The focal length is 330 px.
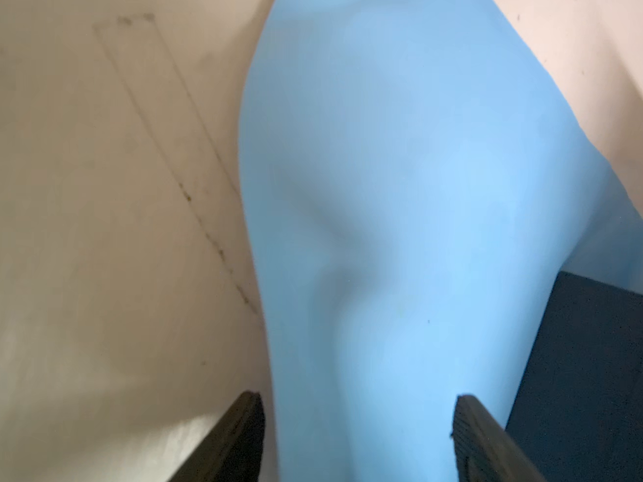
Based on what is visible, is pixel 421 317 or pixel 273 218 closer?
pixel 273 218

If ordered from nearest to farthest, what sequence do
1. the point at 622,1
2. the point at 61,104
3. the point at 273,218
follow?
1. the point at 61,104
2. the point at 273,218
3. the point at 622,1

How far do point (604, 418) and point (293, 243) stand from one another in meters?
0.180

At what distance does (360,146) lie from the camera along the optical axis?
0.109 metres

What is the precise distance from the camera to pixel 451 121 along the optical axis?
0.404 ft

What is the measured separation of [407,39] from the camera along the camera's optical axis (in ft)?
0.355

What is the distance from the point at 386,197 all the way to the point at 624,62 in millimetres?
195

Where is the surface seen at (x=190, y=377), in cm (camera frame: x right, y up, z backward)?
(-3.8, -3.8, -10.5)

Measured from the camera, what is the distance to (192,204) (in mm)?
94

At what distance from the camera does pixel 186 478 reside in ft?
0.227

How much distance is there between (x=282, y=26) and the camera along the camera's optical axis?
0.304 ft

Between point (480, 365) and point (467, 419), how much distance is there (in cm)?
10.3

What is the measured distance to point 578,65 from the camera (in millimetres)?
155

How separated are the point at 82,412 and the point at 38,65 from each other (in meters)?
0.079

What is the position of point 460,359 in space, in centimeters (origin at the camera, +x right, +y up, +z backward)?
(7.1, -5.5, -15.8)

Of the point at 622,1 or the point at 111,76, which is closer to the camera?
the point at 111,76

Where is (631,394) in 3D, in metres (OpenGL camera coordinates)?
(0.153, -0.071, -0.146)

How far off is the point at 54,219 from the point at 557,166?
0.208m

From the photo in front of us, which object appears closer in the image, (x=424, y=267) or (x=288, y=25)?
(x=288, y=25)

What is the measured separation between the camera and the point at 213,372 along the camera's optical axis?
0.108m

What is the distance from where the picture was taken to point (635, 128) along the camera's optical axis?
201 mm

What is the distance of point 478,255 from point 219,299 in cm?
11.4

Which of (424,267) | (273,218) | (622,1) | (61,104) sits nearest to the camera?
(61,104)
